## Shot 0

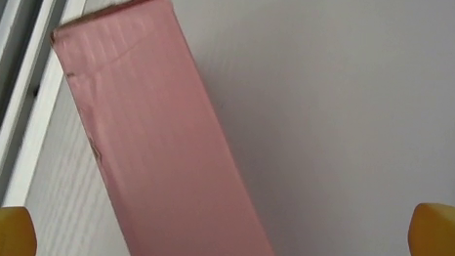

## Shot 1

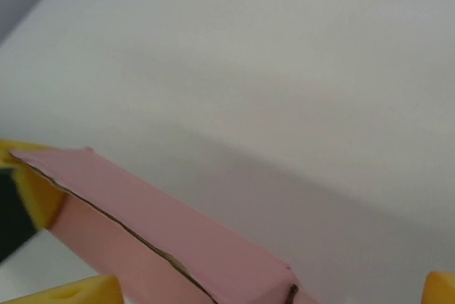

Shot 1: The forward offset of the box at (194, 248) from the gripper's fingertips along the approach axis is 3 cm.
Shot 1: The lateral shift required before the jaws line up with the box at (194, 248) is 3 cm left.
